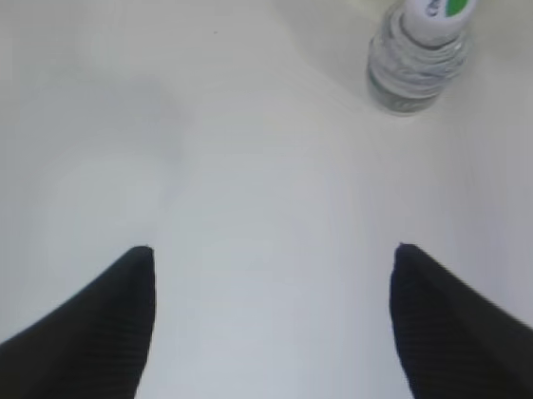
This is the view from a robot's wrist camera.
Input: How far is the bottle from the fingertips, broken down into sideways, up-down and forward-back? Report lengths in metres. Use a full sentence.
Output: The fingertips will meet the bottle after a gripper-frame move of 0.082 m to the right, 0.036 m up and 0.160 m forward.
